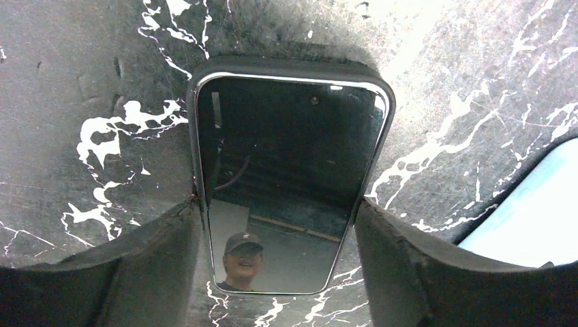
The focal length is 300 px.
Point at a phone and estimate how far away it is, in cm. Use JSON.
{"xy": [290, 117], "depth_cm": 11.0}
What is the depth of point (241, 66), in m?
0.100
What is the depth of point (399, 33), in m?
0.103
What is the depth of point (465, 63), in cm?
11.1
